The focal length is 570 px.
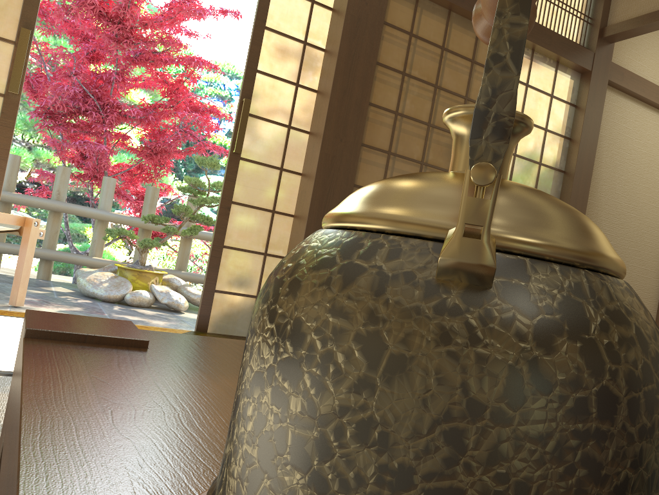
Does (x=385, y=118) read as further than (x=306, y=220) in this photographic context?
Yes

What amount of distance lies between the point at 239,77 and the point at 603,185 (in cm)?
661

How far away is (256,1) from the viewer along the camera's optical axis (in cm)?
949

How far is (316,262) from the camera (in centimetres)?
20

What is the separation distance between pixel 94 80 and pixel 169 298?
264 centimetres

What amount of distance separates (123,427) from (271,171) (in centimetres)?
295

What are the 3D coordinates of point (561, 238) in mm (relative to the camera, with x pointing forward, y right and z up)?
(191, 78, 3)

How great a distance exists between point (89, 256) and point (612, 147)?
4.51 m

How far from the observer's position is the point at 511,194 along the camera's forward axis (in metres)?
0.20

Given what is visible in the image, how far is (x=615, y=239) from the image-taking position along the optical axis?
452 cm

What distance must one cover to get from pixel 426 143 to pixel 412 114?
0.68 ft

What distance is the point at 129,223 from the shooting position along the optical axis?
529cm

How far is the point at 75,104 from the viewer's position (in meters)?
5.60

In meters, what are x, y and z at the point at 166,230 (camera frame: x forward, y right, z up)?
(4.84, -1.38, 0.14)

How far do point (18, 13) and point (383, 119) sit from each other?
1.98 metres

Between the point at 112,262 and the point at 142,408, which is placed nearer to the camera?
the point at 142,408

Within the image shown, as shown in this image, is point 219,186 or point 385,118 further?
point 219,186

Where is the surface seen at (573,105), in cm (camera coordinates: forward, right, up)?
(423, 181, 105)

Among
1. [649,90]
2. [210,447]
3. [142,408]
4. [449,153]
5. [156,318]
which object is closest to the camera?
[210,447]

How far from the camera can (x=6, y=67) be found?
264 cm

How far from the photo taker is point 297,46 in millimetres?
3305

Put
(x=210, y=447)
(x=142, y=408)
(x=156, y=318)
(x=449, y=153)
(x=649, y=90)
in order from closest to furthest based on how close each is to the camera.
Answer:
(x=210, y=447), (x=142, y=408), (x=449, y=153), (x=156, y=318), (x=649, y=90)

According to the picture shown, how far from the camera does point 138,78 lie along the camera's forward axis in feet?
21.7
